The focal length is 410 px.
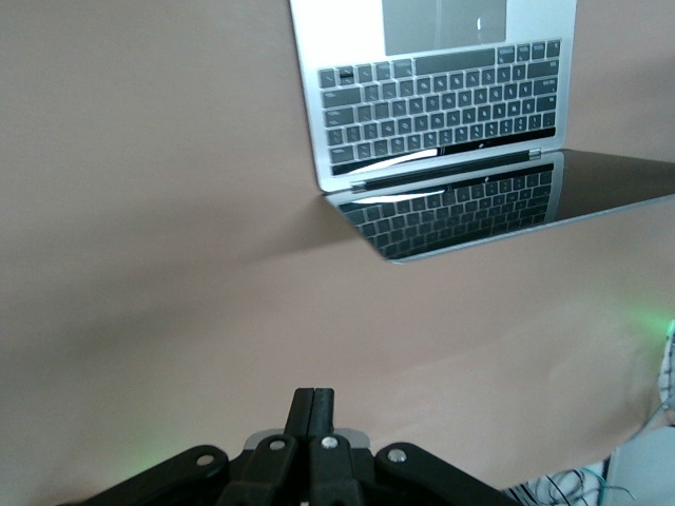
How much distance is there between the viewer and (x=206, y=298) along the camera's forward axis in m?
0.454

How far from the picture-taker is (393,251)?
0.276 m

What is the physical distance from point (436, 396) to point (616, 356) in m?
0.324

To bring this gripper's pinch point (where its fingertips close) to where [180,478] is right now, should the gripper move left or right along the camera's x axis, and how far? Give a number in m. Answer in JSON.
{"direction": "left", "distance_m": 0.030}

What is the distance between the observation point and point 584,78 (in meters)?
0.470

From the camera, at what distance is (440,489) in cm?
9.5

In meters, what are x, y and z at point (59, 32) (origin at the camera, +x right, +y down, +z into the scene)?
(-0.234, -0.188, 0.338)

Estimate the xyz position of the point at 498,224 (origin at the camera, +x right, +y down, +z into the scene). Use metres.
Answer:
(0.113, -0.024, 0.292)

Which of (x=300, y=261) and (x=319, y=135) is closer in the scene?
(x=319, y=135)

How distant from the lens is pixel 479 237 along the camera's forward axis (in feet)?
0.898

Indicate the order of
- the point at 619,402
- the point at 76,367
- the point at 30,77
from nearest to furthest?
the point at 30,77 → the point at 76,367 → the point at 619,402

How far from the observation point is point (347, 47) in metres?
0.390

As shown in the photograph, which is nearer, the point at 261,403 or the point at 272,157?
the point at 272,157

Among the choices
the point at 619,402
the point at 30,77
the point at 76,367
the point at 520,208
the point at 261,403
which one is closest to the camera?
the point at 520,208

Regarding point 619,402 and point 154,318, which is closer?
point 154,318

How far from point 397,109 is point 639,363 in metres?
0.620

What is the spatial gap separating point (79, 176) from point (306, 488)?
37.6 cm

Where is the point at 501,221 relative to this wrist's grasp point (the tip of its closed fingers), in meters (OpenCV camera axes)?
(0.127, -0.088, 0.131)

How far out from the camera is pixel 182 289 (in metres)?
0.443

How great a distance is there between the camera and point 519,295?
1.858 feet

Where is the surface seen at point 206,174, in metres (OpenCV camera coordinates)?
(-0.134, -0.083, 0.406)

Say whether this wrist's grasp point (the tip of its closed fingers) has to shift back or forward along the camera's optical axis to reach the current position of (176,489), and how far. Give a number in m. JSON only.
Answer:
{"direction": "back", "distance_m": 0.066}

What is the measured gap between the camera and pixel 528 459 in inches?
27.77

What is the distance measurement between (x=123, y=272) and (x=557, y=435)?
2.380 feet

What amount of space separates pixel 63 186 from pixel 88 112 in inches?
2.87

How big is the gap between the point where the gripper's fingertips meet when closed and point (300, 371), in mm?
368

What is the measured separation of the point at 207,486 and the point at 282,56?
37.7 centimetres
